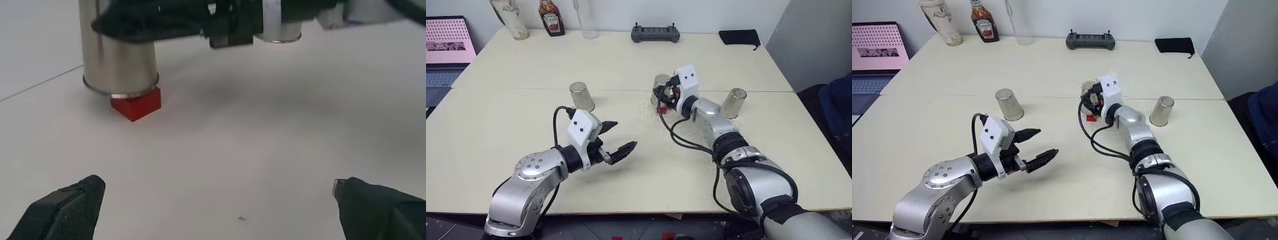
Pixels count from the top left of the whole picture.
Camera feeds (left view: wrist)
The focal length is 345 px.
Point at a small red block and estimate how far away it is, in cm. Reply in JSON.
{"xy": [136, 105], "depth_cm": 27.5}
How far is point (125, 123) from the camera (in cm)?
28.2
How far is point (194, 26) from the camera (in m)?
0.212
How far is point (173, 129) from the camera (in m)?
0.277
